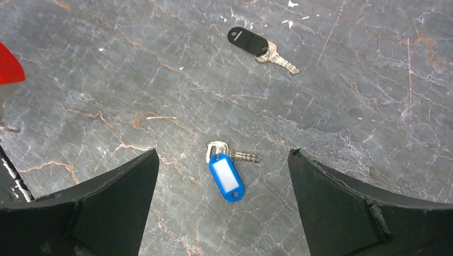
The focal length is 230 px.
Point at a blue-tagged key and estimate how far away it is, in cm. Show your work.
Pixel: (228, 181)
Opposite edges: (215, 154), (238, 200)
Apparent size = √((238 − 215)² + (200 − 154)²) = 51 px
Real size ≈ 4.8 cm
Distance = focal length × real size / apparent size = 230 × 4.8 / 51 = 21.6 cm
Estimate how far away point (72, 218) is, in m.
0.066
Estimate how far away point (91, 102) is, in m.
0.261
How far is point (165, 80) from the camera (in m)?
0.254
